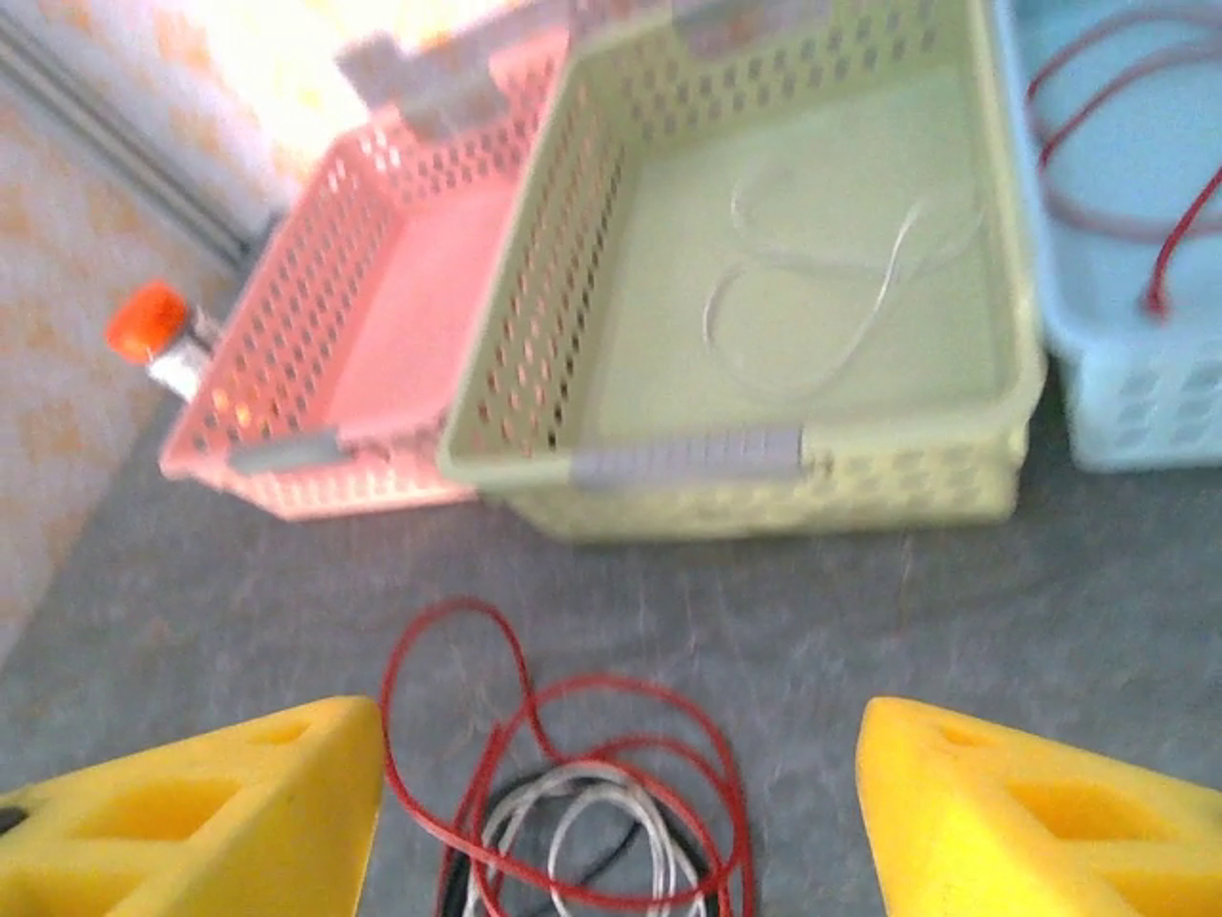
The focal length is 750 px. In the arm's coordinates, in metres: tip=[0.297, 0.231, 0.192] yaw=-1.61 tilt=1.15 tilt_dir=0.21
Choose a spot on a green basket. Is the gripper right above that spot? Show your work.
Green basket: pixel (617, 425)
Where the gripper would land: (909, 883)
Gap right in the picture ≈ -0.094 m
Gap up in the picture ≈ 0.201 m
Picture right, in the arm's axes = (cos(yaw), sin(yaw)) = (cos(-1.61), sin(-1.61)) = (-0.039, -0.999)
Picture up, in the arm's axes = (-sin(yaw), cos(yaw)) = (0.999, -0.039)
Move = gap right × picture right + gap up × picture up = -0.094 × (-0.039, -0.999) + 0.201 × (0.999, -0.039) = (0.204, 0.086) m
Target = tip + move = (0.297, 0.231) + (0.204, 0.086) = (0.501, 0.317) m
Length of the move = √(0.204² + 0.086²) = 0.221 m
Lined up (within 0.02 m)? 0.221 ≥ 0.02, so no
